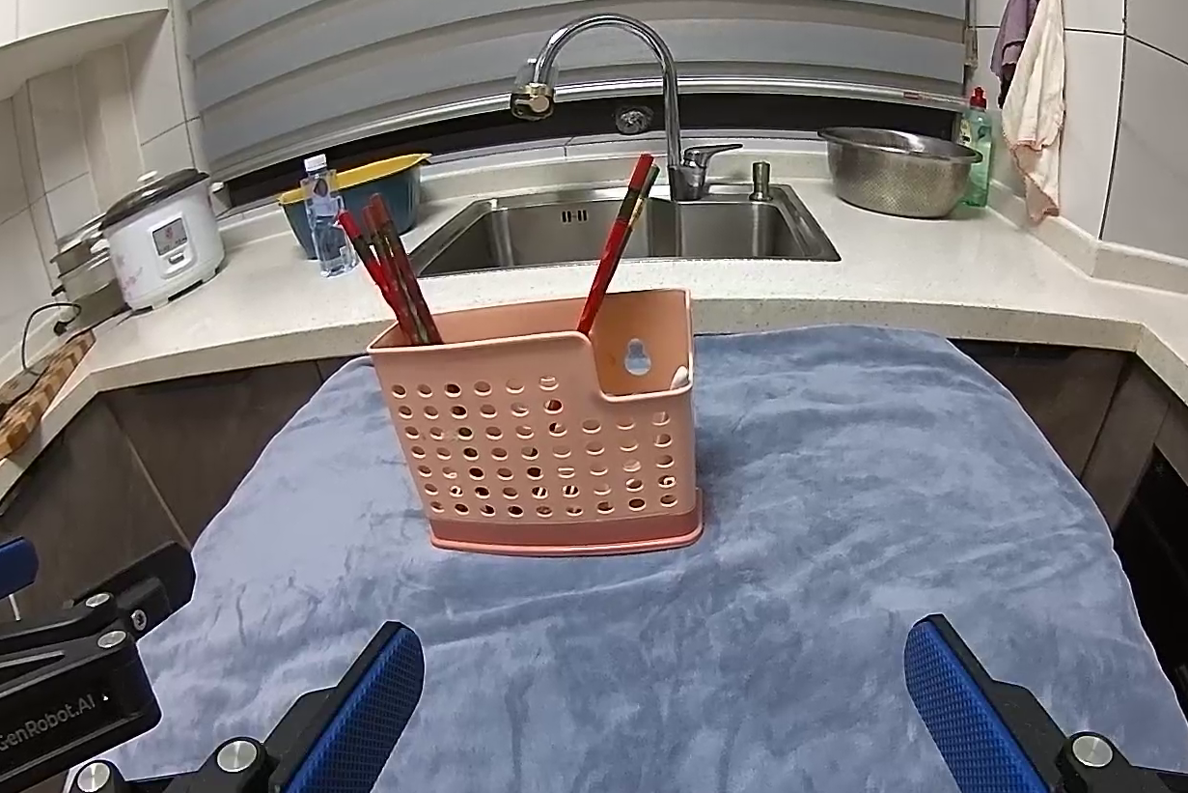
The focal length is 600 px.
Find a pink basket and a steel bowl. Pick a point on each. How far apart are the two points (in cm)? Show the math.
Pink basket: pixel (541, 437), depth ~ 32.6 cm
Steel bowl: pixel (884, 171), depth ~ 77.7 cm
Gap in the image plane ~ 57.5 cm
Depth gap = 77.7 - 32.6 = 45.1 cm
Straight-line distance = sqrt(gap in the image plane**2 + depth gap**2) = sqrt(57.5**2 + 45.1**2) = 73.1 cm
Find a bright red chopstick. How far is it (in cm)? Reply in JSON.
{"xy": [616, 240], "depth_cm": 30.8}
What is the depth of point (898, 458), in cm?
41.9
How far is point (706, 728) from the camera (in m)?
0.270
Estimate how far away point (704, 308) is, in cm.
57.2
